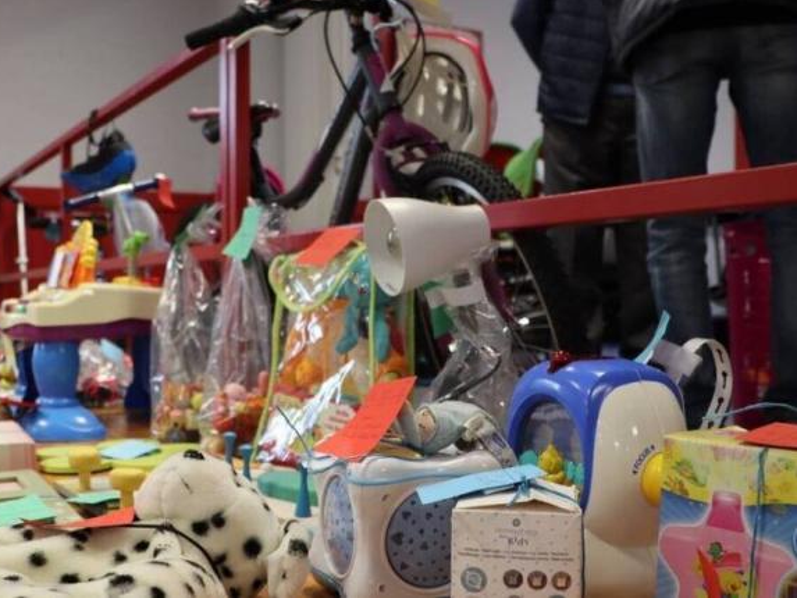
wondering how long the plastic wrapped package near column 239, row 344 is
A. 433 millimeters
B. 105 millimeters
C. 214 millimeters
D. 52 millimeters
A
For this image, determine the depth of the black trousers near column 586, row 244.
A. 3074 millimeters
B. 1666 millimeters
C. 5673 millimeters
A
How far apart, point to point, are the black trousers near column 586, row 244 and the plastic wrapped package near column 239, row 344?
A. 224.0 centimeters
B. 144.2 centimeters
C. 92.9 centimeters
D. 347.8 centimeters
C
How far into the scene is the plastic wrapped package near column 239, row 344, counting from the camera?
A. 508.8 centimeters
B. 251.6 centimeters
B
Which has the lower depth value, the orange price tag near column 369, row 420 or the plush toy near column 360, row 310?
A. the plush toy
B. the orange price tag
B
